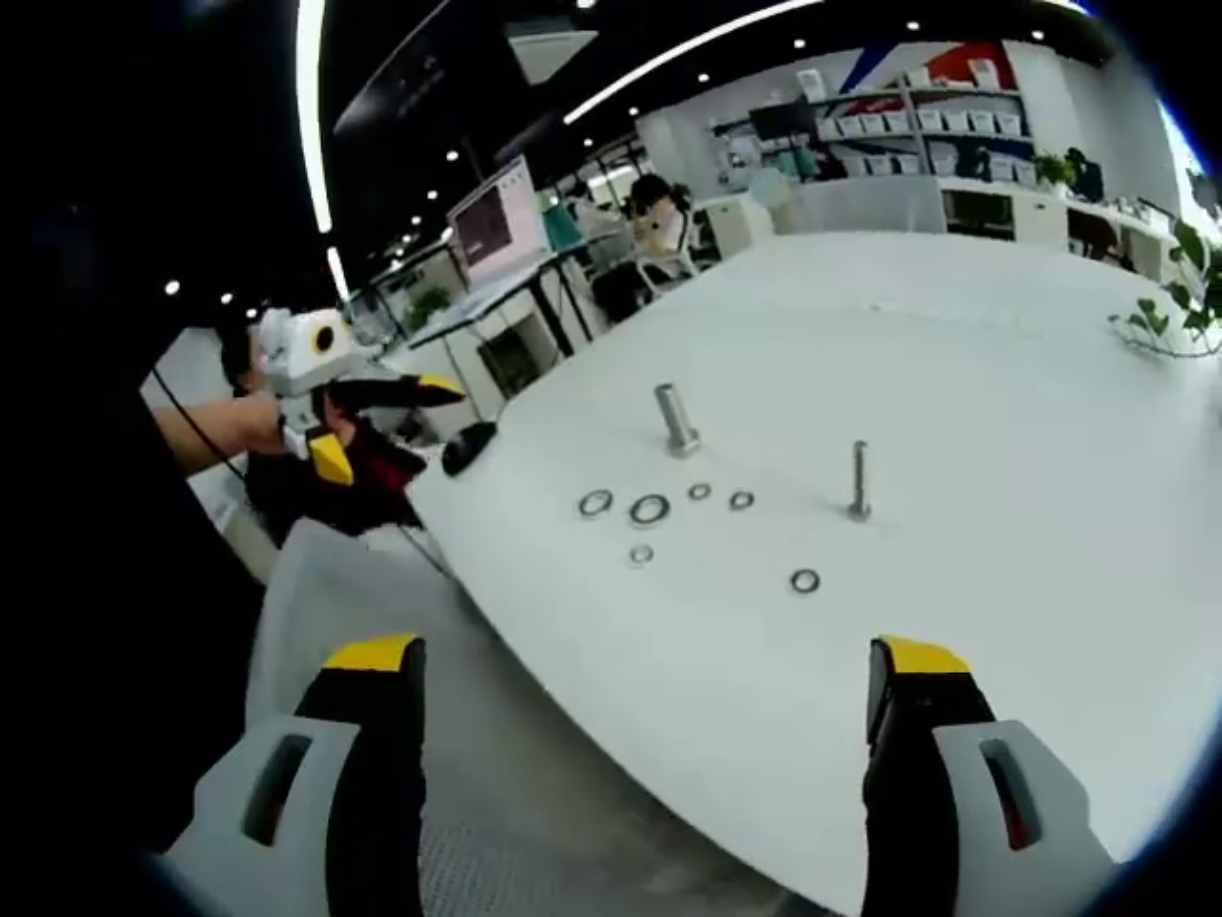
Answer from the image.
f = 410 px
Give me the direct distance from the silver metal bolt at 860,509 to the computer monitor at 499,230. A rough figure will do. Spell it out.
ninety-one centimetres
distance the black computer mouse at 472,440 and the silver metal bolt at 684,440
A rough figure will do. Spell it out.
thirty-two centimetres
